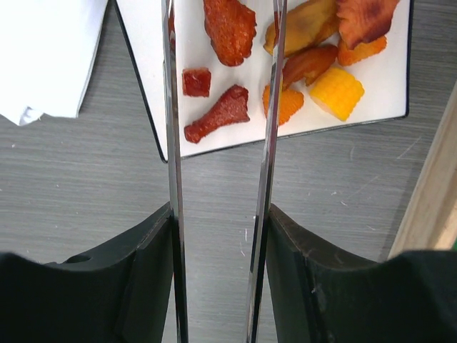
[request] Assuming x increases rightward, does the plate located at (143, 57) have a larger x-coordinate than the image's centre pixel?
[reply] no
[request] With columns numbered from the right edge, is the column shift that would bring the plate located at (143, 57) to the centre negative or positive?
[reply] negative
